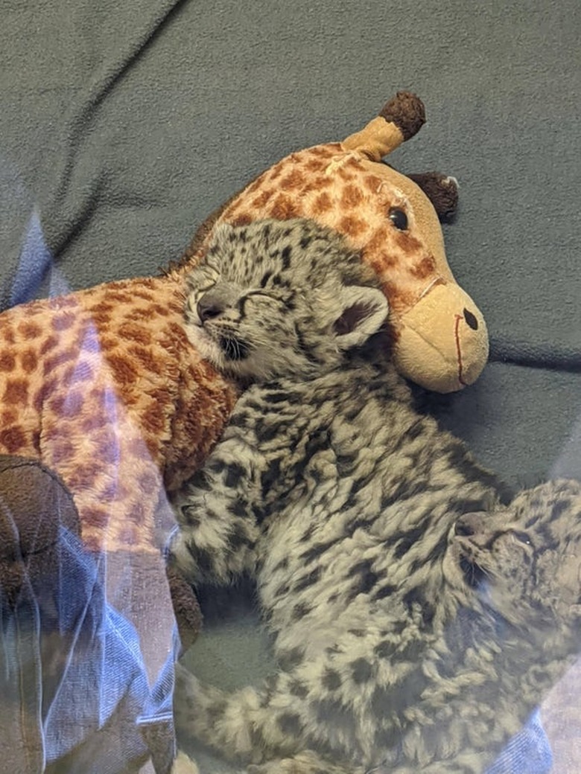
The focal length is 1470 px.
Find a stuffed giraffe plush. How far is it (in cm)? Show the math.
Location: (385, 238)
Opposite edges: (320, 146), (478, 375)
Span in the image = √((478 − 320)² + (375 − 146)²) = 278 px
True span ≈ 16.5 cm
Depth = focal length × true span / span in the image = 1470 × 16.5 / 278 = 87.2 cm
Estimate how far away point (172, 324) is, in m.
0.833
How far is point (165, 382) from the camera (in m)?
0.807
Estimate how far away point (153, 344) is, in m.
0.814
